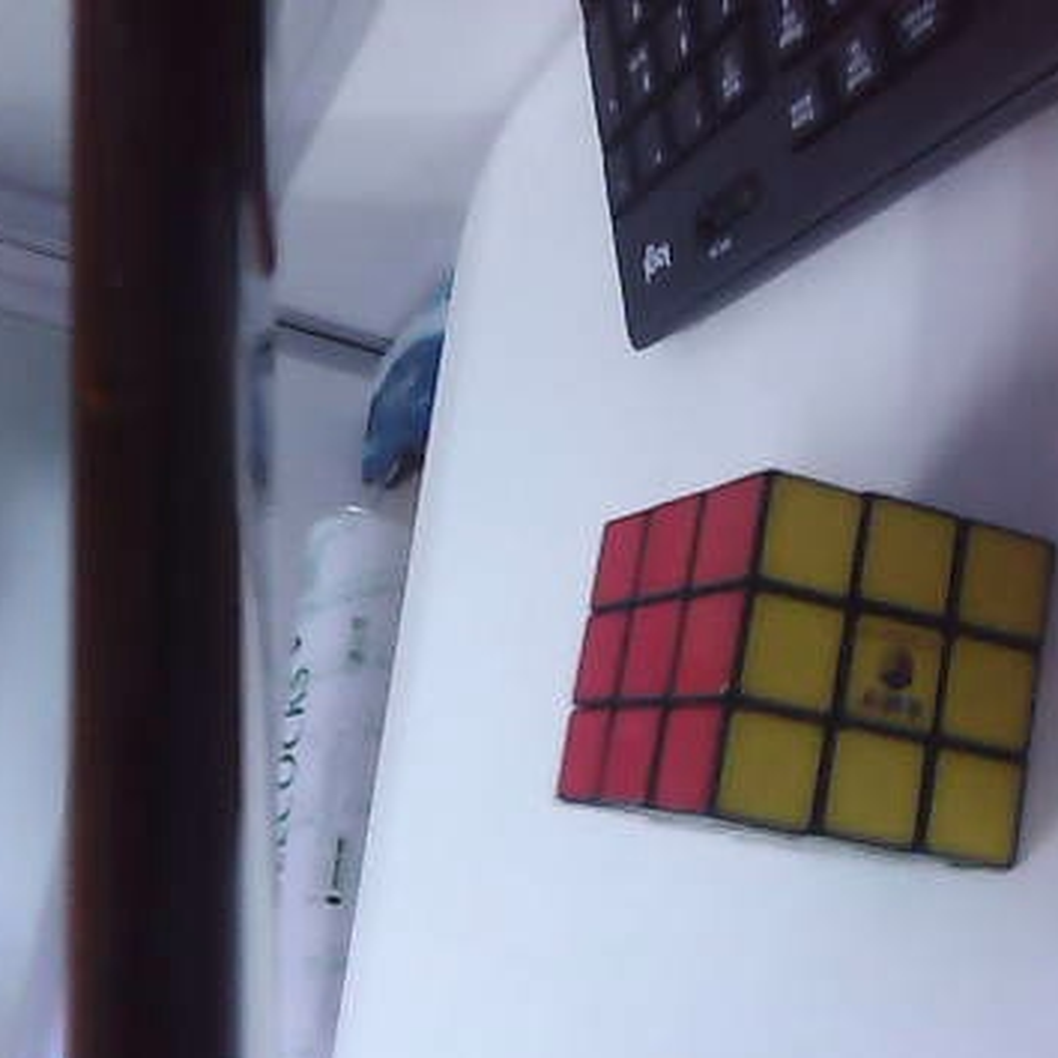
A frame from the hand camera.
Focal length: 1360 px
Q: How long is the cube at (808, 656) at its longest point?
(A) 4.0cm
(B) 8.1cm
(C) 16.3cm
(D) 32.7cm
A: B
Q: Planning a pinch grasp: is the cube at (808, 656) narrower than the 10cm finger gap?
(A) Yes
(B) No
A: A
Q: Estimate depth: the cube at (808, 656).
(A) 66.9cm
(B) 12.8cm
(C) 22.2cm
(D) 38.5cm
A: C
